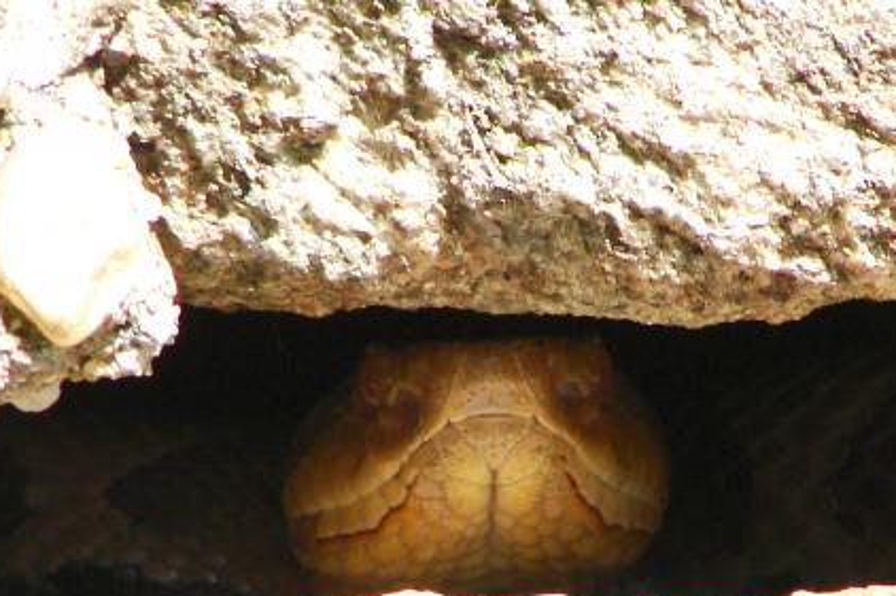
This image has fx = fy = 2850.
Q: What's the camera's distance to the rock at (66, 230), in cm? Don't use digits.
A: Twenty-one centimetres.
Q: distance camera the point at (699, 221)
Report lengths in cm. Don't use digits.
A: Twenty-two centimetres.
Q: What's the distance to the point at (633, 132) from the camera position, in cm? Don't use digits.
A: Twenty-one centimetres.
Q: Which is the more distant of the point at (858, 518) and the point at (850, 242)?
A: The point at (858, 518).
Q: Estimate the true distance between the point at (858, 518) and the rock at (66, 230). Report lengths in cm. Don't use digits.
A: Eleven centimetres.
